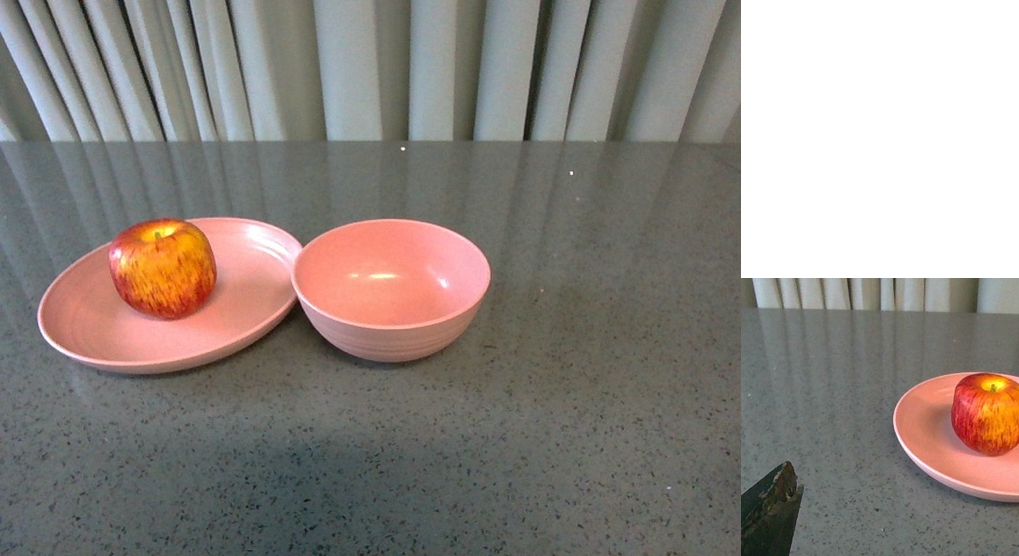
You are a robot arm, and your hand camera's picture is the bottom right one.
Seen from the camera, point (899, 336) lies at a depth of 60.1cm.
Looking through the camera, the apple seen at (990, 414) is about 29.0cm away.
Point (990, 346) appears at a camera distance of 56.0cm.
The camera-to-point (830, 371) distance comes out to 49.1cm.
